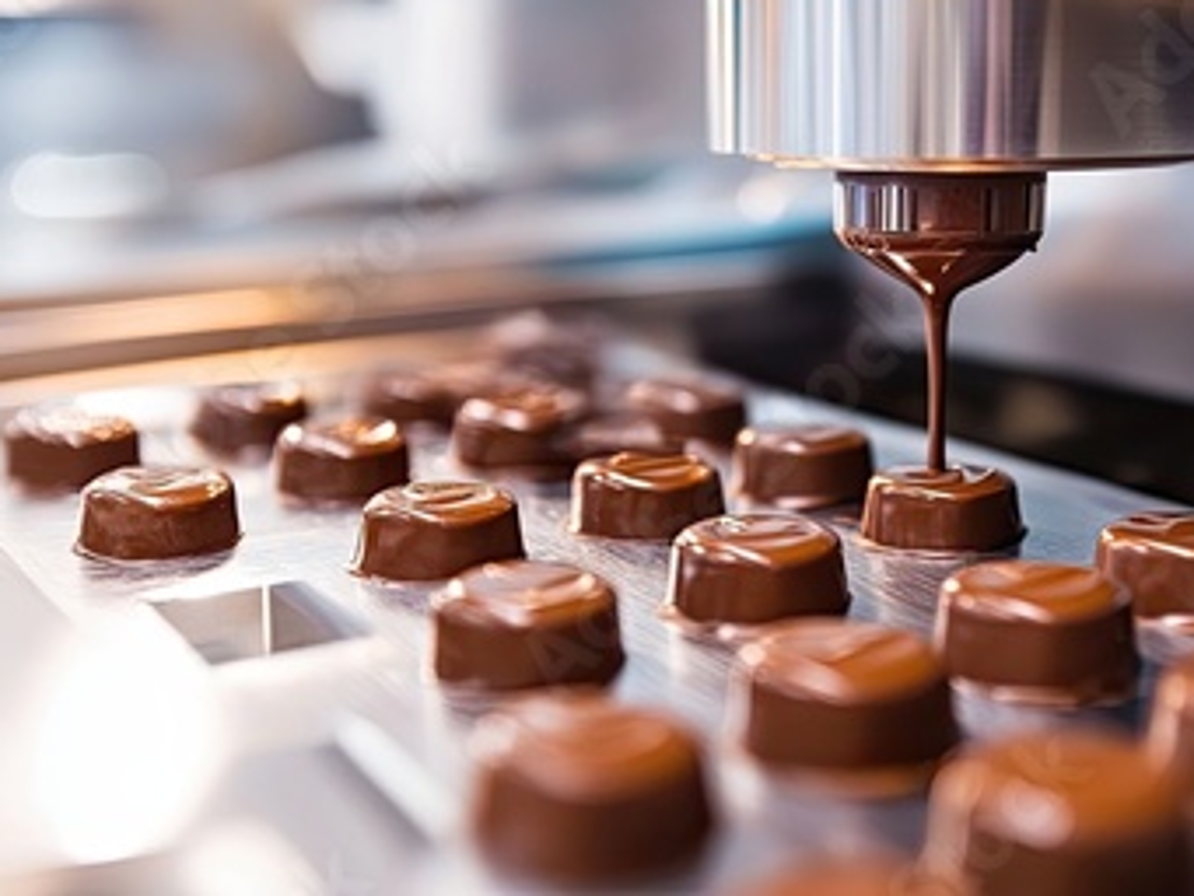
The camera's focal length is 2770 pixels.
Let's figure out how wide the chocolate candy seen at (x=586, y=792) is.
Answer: 2.6cm.
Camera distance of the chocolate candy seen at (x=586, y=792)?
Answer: 30.9cm.
